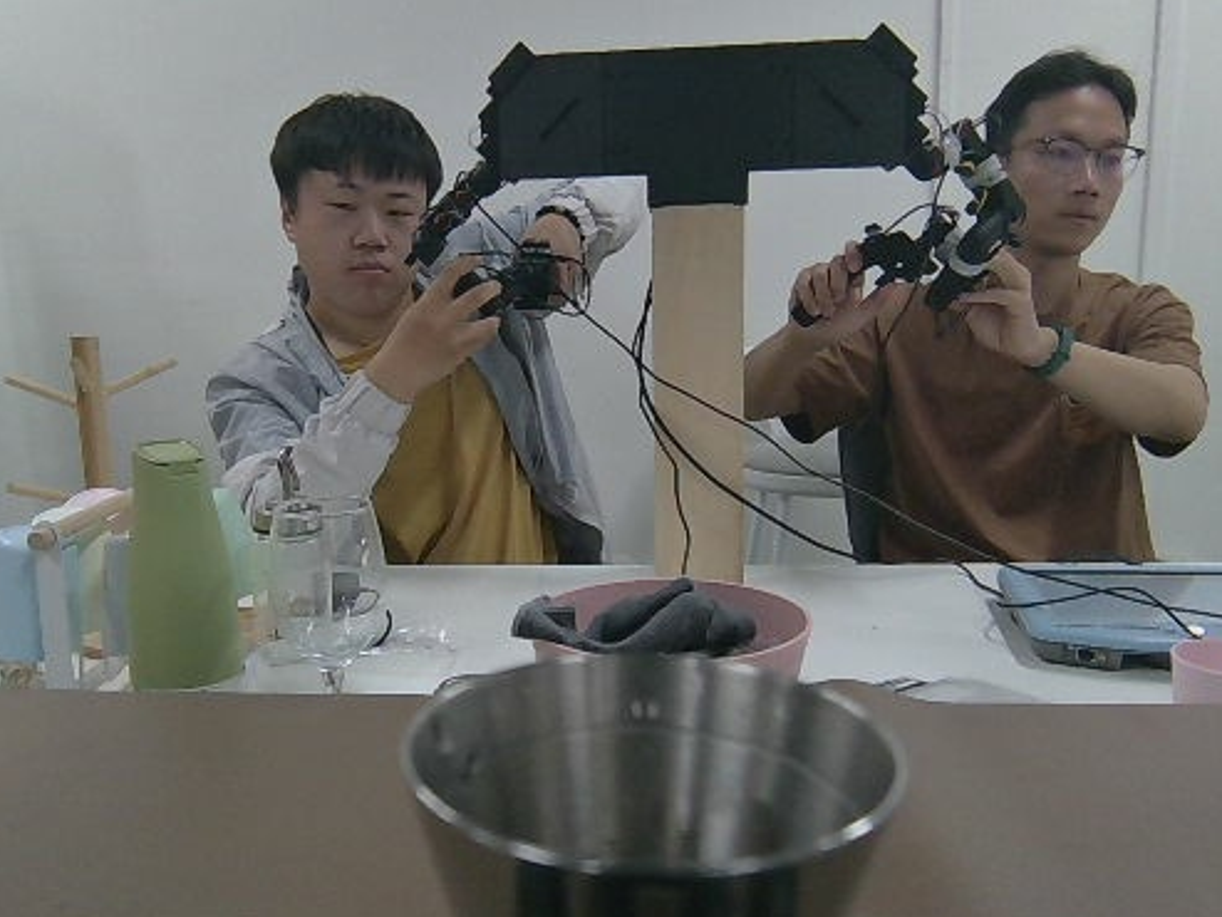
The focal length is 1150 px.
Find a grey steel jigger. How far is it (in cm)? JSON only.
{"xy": [665, 900], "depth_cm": 17.8}
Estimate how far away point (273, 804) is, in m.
0.519
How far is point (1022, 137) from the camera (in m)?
1.566
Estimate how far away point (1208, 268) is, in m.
2.377
